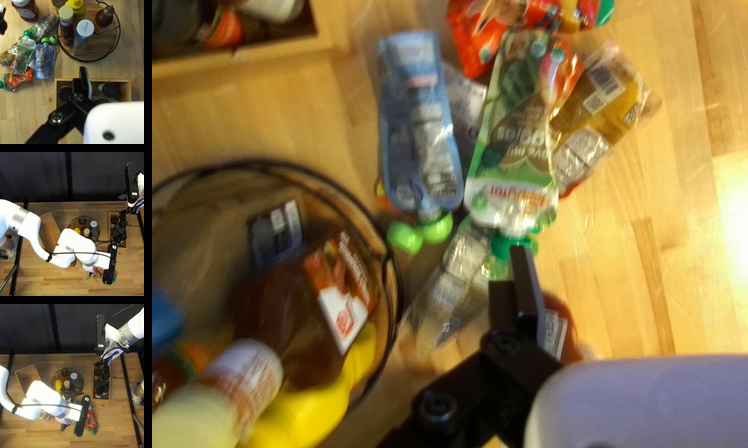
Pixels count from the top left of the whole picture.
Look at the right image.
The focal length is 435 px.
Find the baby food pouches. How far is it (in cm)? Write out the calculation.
Location: (422, 124)
Edges: (411, 32), (428, 241)
Apparent span = √((428 − 411)² + (241 − 32)²) = 210 px
Actual span ≈ 15.6 cm
Depth = focal length × actual span ÷ apparent span = 435 × 15.6 ÷ 210 = 32.3 cm
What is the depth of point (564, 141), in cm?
34.1
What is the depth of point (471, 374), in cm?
10.4
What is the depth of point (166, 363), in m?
0.292
